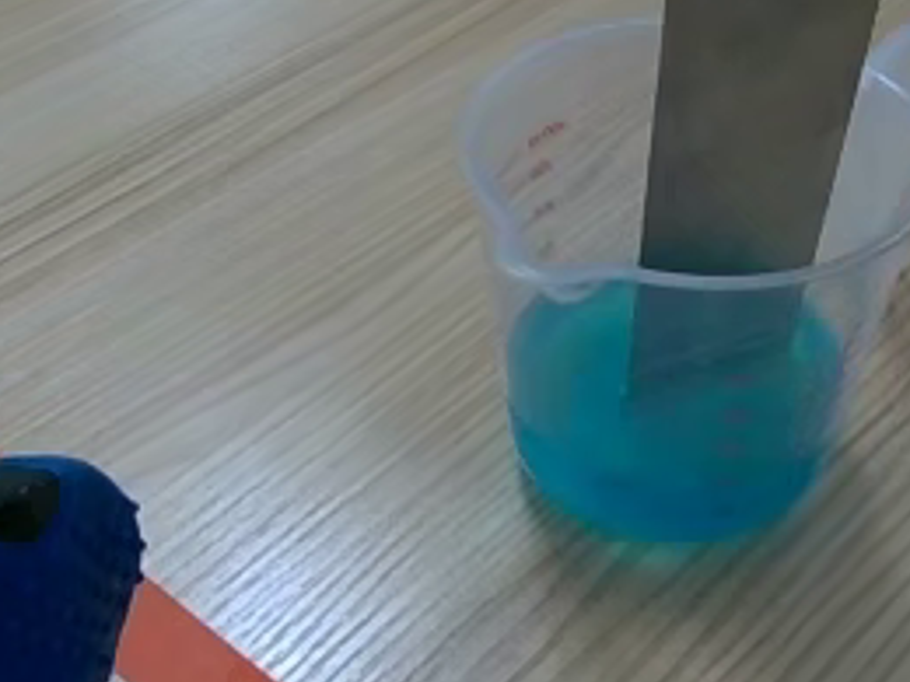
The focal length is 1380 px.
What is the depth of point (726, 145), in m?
0.257
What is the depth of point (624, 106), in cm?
30.9
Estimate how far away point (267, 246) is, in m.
0.386
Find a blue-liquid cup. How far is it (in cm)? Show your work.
Pixel: (677, 396)
Opposite edges: (495, 281), (894, 281)
Span in the image = 894 - 495 = 399 px
Physical span ≈ 7.8 cm
Distance from the camera = focal length × physical span / span in the image = 1380 × 7.8 / 399 = 27.0 cm
